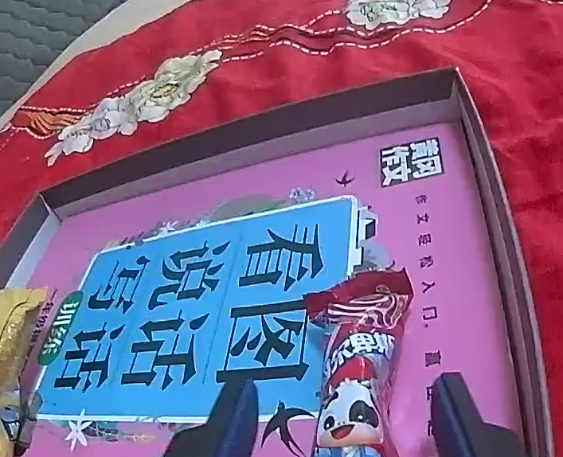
what depth is the tray at x=514, y=261 at

About 0.139 m.

Is the red panda-print snack pack at x=354, y=420 farther from the camera than pixel x=293, y=199, or is it the other way around?

Pixel x=293, y=199.

From the tray at x=514, y=261, how far is the red panda-print snack pack at x=354, y=420?

About 0.071 m.

